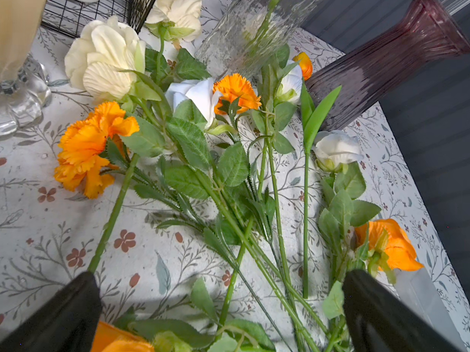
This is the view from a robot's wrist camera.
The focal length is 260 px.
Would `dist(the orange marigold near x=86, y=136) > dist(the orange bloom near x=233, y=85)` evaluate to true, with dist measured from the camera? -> no
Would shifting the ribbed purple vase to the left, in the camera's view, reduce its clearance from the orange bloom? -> yes
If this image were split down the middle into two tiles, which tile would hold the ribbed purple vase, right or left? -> right
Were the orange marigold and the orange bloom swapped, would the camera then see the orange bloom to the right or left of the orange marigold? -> left
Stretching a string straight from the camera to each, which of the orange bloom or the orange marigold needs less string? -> the orange marigold
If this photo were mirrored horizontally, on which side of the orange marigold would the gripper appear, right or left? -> left
